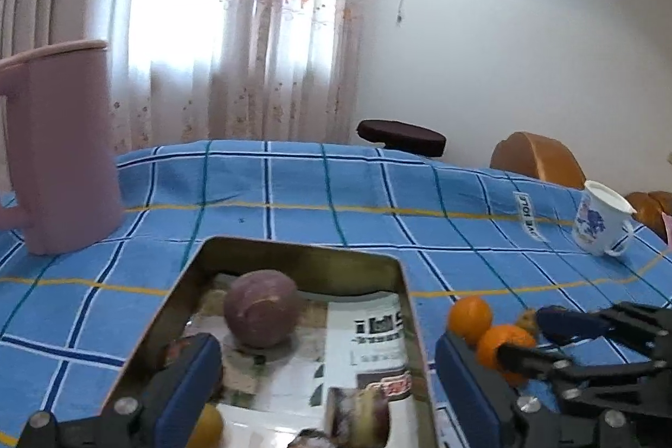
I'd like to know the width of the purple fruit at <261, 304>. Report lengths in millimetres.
About 49 mm
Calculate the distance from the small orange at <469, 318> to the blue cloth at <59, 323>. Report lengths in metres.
About 0.312 m
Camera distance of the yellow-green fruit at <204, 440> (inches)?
About 5.4 in
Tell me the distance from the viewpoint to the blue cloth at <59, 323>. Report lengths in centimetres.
About 18.9 cm
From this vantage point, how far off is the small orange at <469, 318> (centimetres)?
About 22.4 cm
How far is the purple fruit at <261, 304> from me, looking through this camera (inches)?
About 7.4 in
